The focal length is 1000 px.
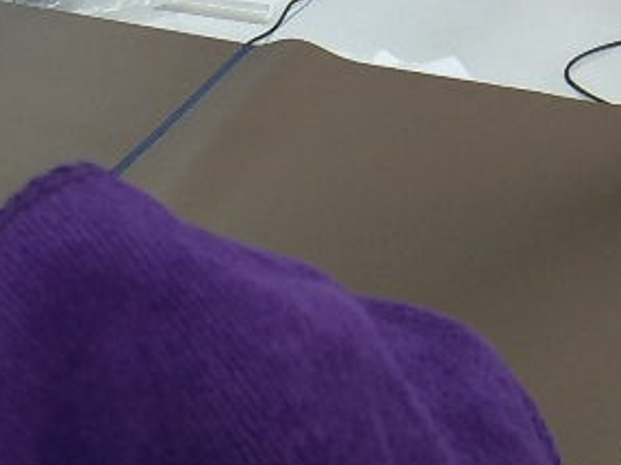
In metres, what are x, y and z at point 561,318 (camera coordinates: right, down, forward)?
(0.134, 0.047, 0.552)

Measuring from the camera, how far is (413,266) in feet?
1.963

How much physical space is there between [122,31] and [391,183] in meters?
0.338

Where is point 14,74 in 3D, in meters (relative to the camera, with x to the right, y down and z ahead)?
(-0.252, -0.134, 0.853)

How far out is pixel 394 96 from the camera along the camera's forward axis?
0.739 meters

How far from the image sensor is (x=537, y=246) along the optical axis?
1.957 feet

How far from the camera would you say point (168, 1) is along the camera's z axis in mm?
1143

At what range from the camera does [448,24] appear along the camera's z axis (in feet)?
3.331

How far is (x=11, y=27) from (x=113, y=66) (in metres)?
0.148

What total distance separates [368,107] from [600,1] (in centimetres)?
38.0

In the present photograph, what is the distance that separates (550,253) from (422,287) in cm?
7.6

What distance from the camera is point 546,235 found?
0.604 m

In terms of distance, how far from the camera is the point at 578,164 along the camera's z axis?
649 millimetres

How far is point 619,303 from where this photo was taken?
21.82 inches

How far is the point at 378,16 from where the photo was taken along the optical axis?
3.447ft

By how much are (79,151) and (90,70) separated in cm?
11.6

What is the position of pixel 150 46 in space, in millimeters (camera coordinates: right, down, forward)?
(-134, -155, 852)
